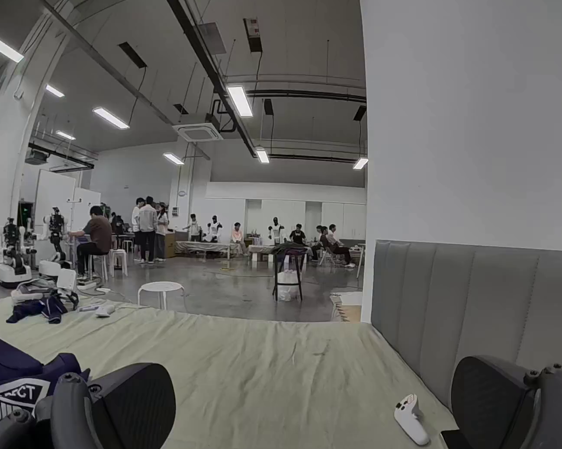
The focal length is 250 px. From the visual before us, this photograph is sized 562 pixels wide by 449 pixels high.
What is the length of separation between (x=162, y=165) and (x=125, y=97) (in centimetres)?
274.9

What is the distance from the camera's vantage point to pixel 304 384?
536 millimetres

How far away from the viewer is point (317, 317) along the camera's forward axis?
253.2 centimetres

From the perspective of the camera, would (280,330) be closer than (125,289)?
Yes

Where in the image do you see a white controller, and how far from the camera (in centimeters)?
(410, 418), 32.8 centimeters

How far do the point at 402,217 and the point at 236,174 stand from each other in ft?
24.16

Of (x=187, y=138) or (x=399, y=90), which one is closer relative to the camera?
(x=399, y=90)

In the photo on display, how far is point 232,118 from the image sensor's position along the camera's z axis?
18.365 ft

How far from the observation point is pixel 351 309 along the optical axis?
2675 millimetres

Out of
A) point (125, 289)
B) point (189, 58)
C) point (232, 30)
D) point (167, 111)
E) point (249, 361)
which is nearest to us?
point (249, 361)

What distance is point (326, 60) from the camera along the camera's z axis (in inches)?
202.88

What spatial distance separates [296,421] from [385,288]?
60.9cm

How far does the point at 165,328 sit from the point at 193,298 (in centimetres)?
240.8

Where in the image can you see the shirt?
(14, 380)

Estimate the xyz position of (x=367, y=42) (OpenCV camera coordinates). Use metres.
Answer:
(0.603, -1.401, 1.465)

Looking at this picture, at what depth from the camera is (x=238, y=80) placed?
584.7 cm

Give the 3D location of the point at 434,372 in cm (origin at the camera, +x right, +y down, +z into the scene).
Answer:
(36.3, 35.7, 44.2)

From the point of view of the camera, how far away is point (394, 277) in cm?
76.3

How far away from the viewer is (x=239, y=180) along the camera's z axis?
307.35 inches
